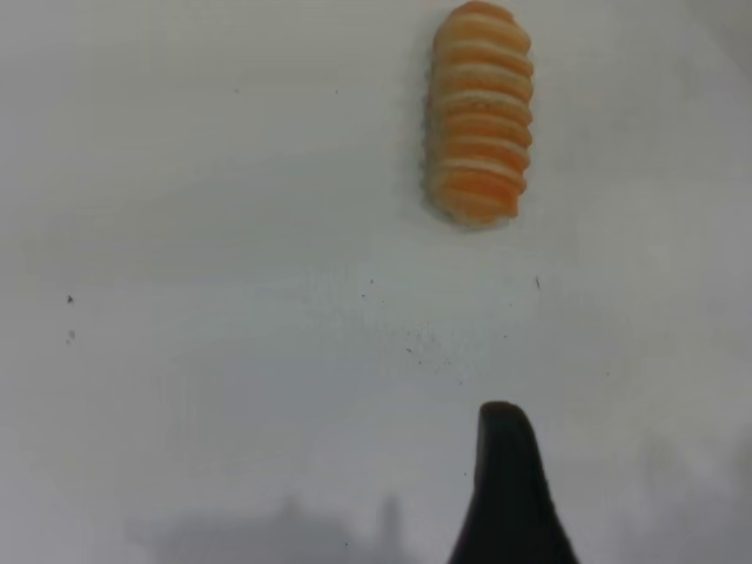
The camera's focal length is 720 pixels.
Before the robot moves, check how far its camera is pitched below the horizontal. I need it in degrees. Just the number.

71

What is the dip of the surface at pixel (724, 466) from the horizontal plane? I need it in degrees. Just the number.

0

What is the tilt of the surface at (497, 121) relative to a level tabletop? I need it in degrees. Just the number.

7

